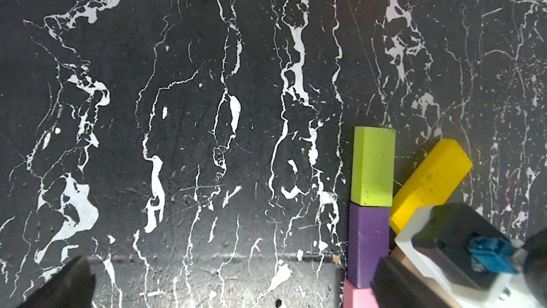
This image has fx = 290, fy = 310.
How far away from the fingertips is the yellow block at column 428, row 188 (metres)? No need to be exact. 0.22 m
Measure the sideways offset of the purple block at column 368, row 237 from the jaws. Answer in metres. No need to be exact. right by 0.11 m
How far does the TCP still need to travel forward to reach the level of the green block at column 374, row 140 (metres)? No need to be exact. 0.14 m
